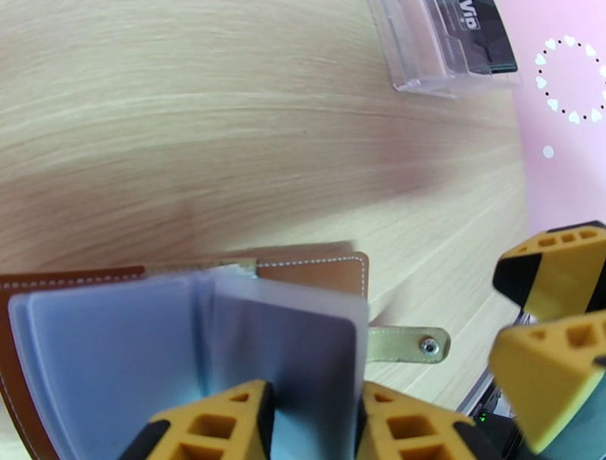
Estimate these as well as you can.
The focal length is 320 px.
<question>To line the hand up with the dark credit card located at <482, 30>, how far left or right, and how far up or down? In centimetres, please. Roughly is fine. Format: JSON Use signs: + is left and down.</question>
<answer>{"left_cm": -12, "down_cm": -14}</answer>
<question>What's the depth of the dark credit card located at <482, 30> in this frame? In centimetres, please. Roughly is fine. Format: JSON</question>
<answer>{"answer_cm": 16}</answer>
